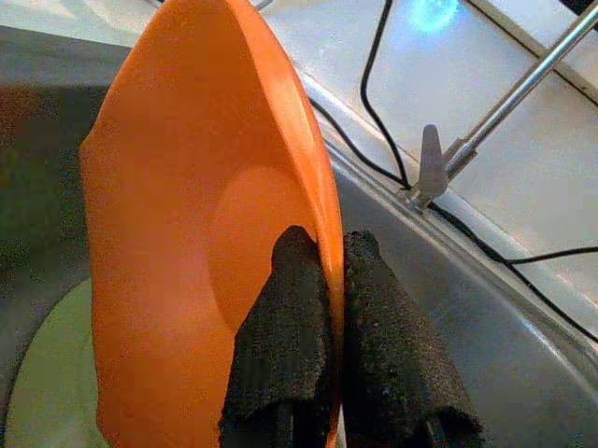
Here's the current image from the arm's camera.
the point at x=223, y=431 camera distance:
56mm.
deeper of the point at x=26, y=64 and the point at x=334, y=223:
The point at x=26, y=64.
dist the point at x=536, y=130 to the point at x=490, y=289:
187mm.
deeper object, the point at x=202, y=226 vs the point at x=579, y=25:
The point at x=579, y=25.
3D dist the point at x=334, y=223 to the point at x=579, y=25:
392mm.
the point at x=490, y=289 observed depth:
379mm.
